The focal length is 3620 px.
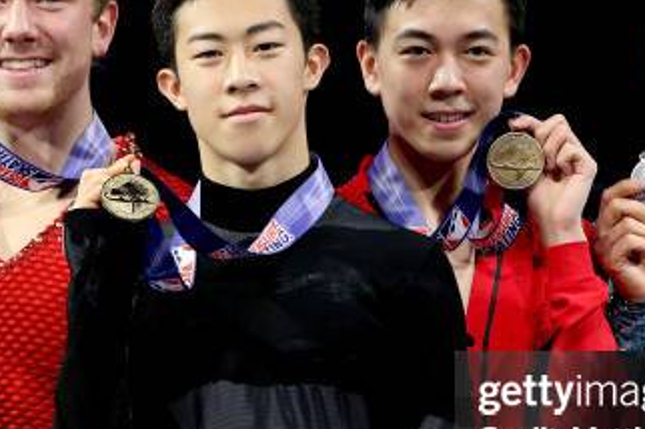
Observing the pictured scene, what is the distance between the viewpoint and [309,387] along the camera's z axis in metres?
6.88

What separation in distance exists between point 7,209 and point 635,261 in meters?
1.32

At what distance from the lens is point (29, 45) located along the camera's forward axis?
24.4 ft

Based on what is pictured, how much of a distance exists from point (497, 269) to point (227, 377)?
0.82m

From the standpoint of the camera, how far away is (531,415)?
24.2ft

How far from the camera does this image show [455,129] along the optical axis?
295 inches

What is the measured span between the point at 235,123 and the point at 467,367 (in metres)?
0.67

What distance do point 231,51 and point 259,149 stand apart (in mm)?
198

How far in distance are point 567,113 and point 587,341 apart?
0.95 m

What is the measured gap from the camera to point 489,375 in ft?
23.9

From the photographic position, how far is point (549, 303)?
7245mm

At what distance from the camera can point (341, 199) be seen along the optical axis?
23.5ft

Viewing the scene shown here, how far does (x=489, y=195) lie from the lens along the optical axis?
7.48 m

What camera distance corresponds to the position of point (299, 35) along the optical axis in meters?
7.15

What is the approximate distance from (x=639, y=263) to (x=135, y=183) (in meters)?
1.32

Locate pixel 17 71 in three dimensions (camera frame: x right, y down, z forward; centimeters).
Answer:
(-63, -29, 744)

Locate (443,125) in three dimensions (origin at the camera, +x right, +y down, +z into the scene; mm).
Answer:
(250, -184, 7483)

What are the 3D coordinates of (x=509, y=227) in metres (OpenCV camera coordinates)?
(0.38, 0.03, 7.40)
